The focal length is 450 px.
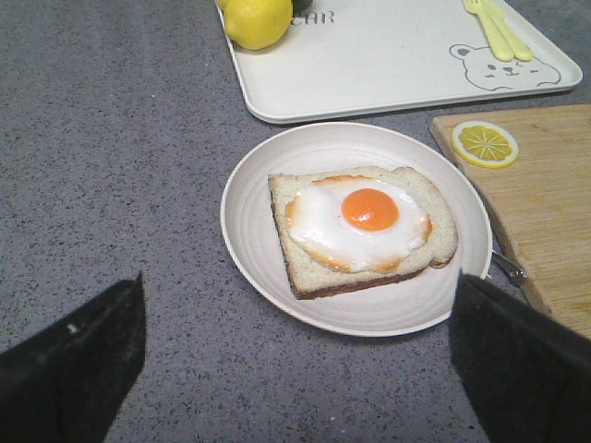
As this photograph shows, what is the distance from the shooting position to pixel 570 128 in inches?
17.31

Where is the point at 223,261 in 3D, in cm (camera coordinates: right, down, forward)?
(-5.3, 4.4, 33.0)

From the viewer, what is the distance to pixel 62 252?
1.067 ft

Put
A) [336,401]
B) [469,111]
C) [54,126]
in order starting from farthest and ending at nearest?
[469,111]
[54,126]
[336,401]

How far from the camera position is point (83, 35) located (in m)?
0.51

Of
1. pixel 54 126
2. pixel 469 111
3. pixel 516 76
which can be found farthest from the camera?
pixel 516 76

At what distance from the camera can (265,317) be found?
30.3 centimetres

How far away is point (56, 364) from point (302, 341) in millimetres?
236

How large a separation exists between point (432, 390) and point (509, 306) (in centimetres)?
22.0

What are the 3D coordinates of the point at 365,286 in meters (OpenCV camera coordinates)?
(0.048, 0.059, 0.312)

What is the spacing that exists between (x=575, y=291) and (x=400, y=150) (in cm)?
16.6

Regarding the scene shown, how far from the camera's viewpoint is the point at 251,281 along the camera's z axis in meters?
0.29

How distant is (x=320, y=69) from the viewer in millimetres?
496

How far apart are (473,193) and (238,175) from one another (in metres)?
0.18

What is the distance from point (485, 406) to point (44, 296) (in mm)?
295

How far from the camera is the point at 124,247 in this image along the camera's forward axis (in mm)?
331

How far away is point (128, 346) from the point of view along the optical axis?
9.3cm

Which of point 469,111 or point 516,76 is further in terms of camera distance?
point 516,76

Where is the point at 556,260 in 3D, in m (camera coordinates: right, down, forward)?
(0.188, 0.043, 0.330)

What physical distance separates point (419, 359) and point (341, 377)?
5.3cm

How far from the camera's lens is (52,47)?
0.49m

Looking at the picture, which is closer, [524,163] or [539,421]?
[539,421]

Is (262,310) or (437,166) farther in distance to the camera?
(437,166)
